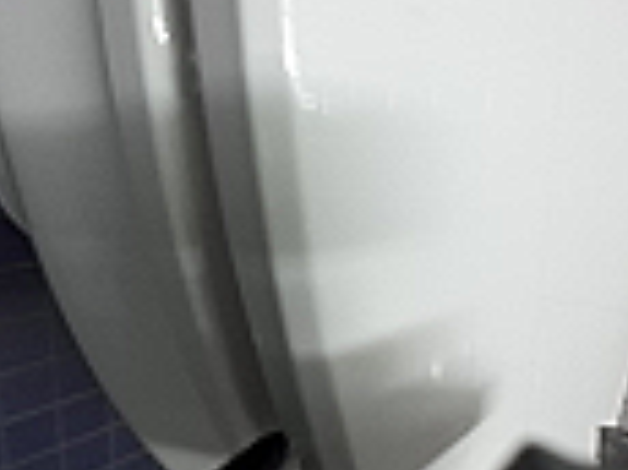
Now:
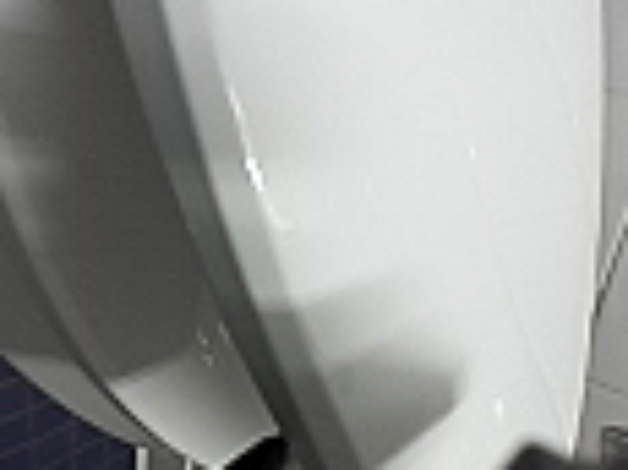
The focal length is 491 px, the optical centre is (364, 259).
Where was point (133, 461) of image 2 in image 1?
out of view
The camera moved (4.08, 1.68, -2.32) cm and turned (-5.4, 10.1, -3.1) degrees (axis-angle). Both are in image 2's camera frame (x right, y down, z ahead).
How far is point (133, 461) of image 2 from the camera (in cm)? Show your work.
Same point in image 1: out of view, so can't triangulate
Depth ≈ 80.9 cm
